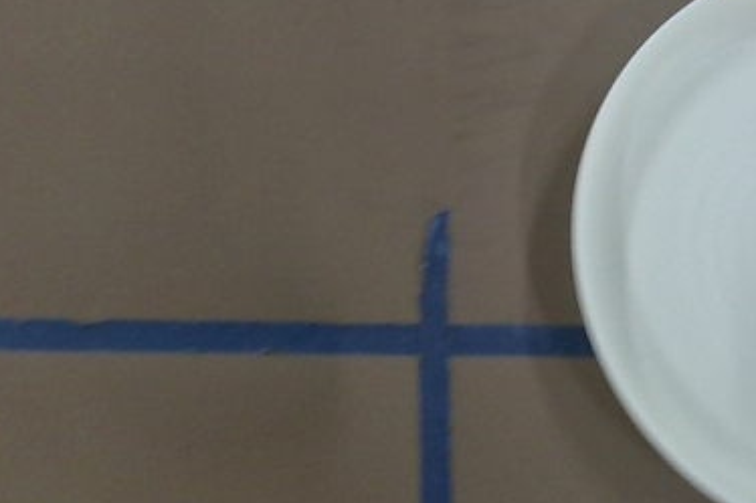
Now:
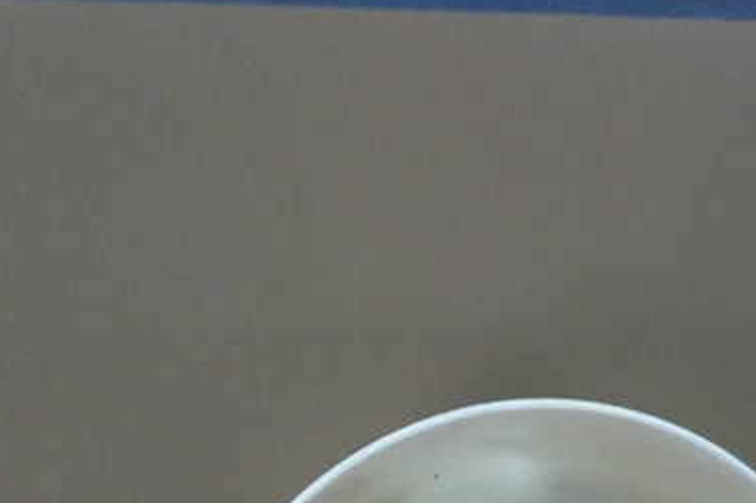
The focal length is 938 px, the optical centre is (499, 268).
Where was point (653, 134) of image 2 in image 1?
[43, 454]
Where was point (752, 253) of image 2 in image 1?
out of view
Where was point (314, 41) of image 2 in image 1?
out of view
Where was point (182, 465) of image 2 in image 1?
out of view
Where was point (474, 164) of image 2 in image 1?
out of view
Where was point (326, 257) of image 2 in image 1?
out of view
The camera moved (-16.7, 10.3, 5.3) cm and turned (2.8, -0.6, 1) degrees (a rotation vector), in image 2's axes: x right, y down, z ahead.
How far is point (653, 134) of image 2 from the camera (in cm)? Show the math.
Match in image 1: (43, 454)
Lens distortion: small
Corrected for the turn = (43, 454) rotated by (-2.8, 0.6, -1) degrees = (54, 509)
Parallax in x = 54 - 653 = -599 px
Pixels from centre = 54 - 499 = -445 px
Depth = (focal length * move right - pixels from centre * move ahead) / parallax = (938 * (-16.7) - (-445) * 5.3) / (-599) = (-15664.6 - (-2358.5)) / (-599) = -13306.1 / (-599) = 22.2 cm
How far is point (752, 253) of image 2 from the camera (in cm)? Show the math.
Match in image 1: out of view, so can't triangulate
Depth: about 22.0 cm
